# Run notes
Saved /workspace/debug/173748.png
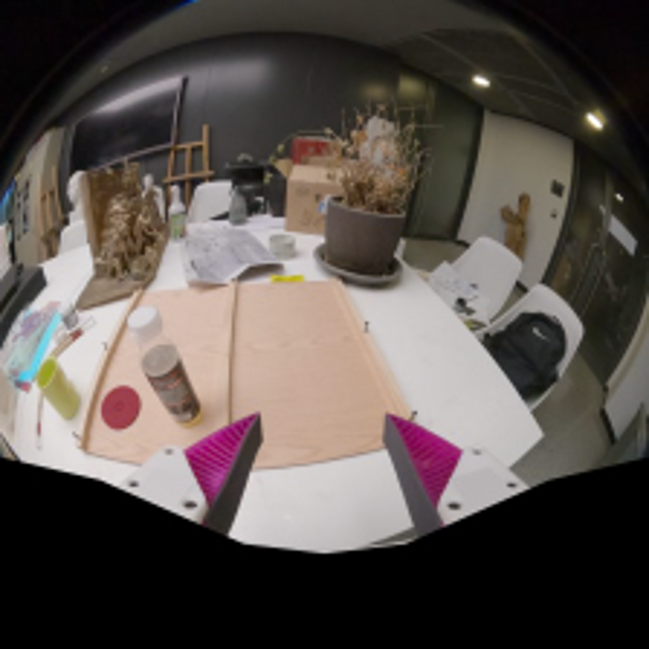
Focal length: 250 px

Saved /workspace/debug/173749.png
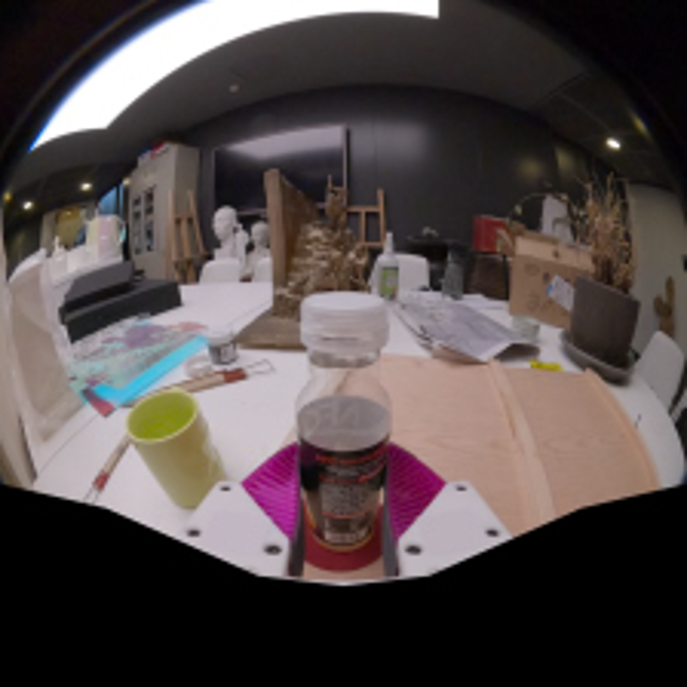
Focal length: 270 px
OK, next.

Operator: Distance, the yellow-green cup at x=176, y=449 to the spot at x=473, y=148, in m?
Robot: 2.873
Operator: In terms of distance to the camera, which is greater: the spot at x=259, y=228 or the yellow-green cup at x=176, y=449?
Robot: spot at x=259, y=228
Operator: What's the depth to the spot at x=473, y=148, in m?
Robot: 1.807
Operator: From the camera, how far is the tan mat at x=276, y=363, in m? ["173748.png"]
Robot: 0.439
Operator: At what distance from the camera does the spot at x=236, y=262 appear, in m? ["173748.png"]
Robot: 0.695
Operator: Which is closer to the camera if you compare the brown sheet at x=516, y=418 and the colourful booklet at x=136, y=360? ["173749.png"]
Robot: brown sheet
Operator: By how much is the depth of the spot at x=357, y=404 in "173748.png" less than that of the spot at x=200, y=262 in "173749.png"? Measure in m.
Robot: 2.199
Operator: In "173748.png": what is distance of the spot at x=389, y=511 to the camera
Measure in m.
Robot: 0.255
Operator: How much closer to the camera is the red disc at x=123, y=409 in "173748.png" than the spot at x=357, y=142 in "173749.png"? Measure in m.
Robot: 1.707
